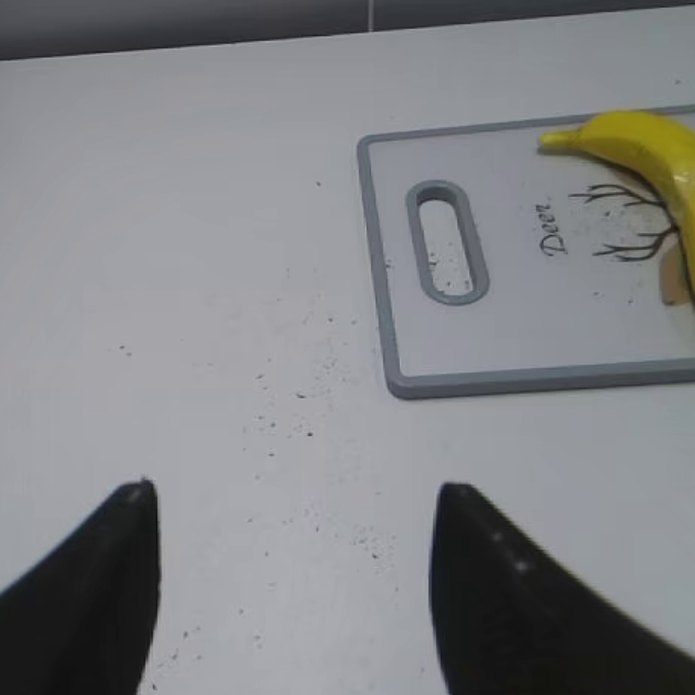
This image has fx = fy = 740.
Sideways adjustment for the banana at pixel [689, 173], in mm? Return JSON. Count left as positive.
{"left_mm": -235}

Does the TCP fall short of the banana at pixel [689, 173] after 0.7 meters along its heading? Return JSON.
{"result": false}

